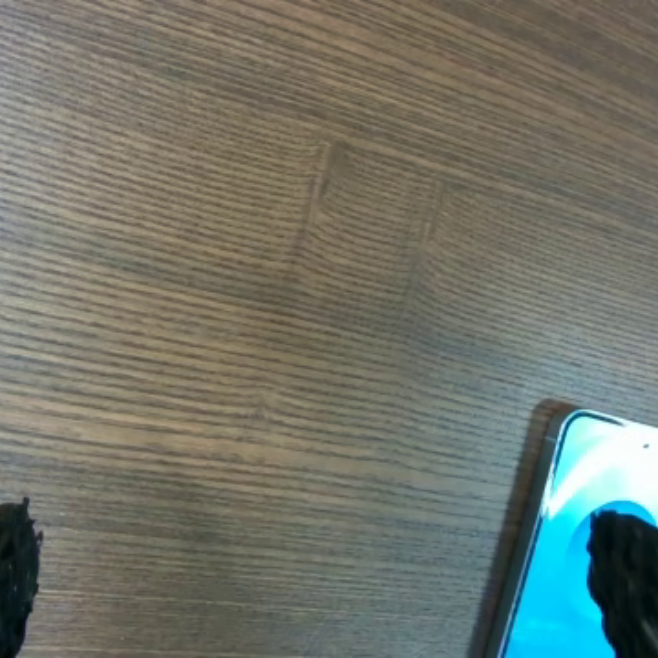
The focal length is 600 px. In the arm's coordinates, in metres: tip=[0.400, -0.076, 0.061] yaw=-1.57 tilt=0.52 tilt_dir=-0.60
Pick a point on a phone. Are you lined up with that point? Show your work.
Phone: pixel (622, 466)
Going straight down, the gripper lands at: (240, 441)
Offset right in the picture ~ 0.128 m
Offset up in the picture ~ -0.015 m
Picture right, in the arm's axes = (cos(yaw), sin(yaw)) = (cos(-1.57), sin(-1.57)) = (0.001, -1.000)
Picture up, in the arm's axes = (-sin(yaw), cos(yaw)) = (1.000, 0.001)
Move = offset right * picture right + offset up * picture up = 0.128 * (0.001, -1.000) + (-0.015) * (1.000, 0.001) = (-0.015, -0.128) m
Target = tip + move = (0.400, -0.076) + (-0.015, -0.128) = (0.385, -0.204) m
Distance to move = sqrt((-0.015)**2 + (-0.128)**2) = 0.129 m
Lined up (within 0.02 m)? 0.129 >= 0.02, so no
